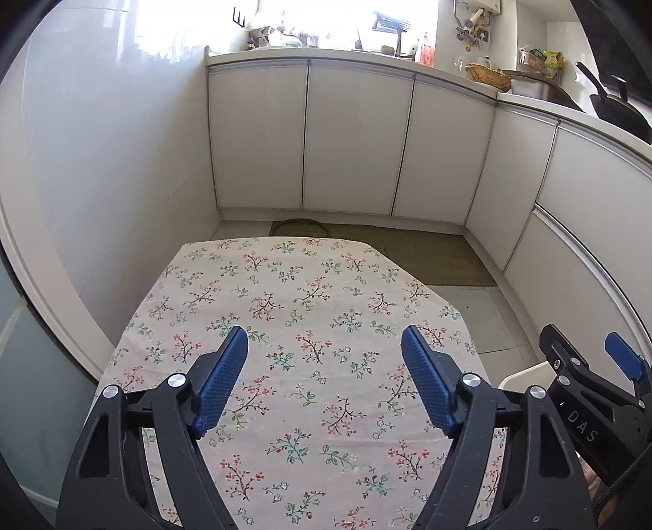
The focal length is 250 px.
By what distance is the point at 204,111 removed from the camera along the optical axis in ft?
2.481

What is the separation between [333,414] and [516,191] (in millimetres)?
951

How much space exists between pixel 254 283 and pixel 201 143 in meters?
0.716

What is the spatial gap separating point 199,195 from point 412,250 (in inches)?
35.76

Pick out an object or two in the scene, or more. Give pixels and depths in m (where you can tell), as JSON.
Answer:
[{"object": "floral cloth", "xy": [310, 294], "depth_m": 0.432}, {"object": "white wall", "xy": [102, 163]}]

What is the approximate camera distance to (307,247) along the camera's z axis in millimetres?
533

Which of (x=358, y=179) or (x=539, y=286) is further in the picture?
(x=358, y=179)

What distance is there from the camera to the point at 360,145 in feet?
2.944

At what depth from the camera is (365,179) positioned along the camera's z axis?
991mm

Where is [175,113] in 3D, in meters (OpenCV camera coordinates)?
(-0.474, -0.479, 0.575)

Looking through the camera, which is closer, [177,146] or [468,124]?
[177,146]

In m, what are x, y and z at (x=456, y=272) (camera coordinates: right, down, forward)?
(0.538, 0.025, 0.941)

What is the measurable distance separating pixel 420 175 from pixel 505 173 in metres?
0.377

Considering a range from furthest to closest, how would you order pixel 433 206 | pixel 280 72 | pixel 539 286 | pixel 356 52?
pixel 433 206
pixel 280 72
pixel 356 52
pixel 539 286

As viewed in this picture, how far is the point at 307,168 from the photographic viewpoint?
95.6cm

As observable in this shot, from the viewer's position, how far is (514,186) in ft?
2.384

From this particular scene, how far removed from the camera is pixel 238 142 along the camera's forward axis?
2.874 ft

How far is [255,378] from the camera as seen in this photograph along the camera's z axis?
307mm
